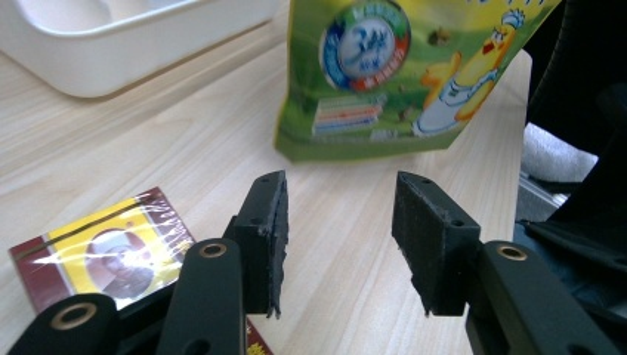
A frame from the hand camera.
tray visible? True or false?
true
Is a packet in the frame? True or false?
true
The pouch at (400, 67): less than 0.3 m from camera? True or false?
true
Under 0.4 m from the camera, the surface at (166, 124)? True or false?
true
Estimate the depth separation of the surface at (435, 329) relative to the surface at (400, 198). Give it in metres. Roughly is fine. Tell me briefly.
Just about 0.08 m.
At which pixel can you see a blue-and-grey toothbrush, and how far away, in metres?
I can't tell, because I don't see any blue-and-grey toothbrush.
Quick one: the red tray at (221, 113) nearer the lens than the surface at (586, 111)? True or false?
I can't spot any red tray.
